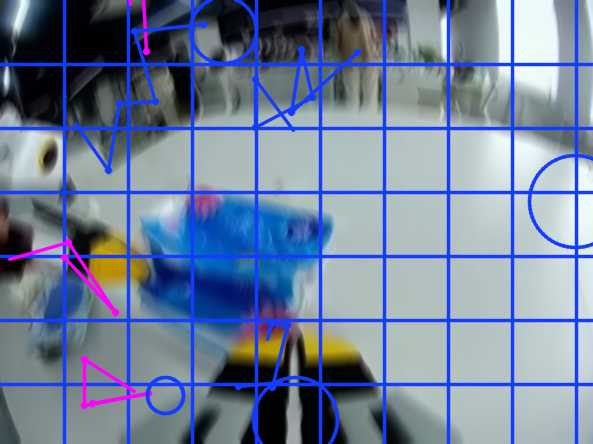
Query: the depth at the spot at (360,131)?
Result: 57.3 cm
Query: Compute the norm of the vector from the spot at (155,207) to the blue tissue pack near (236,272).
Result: 9.8 cm
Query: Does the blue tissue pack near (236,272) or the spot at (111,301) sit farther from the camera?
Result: the spot at (111,301)
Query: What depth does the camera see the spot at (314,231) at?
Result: 15.3 cm
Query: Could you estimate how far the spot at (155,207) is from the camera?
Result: 17.6 cm
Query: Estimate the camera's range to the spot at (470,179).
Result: 35.7 cm
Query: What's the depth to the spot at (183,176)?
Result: 48.5 cm
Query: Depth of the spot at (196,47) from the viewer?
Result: 385.2 cm
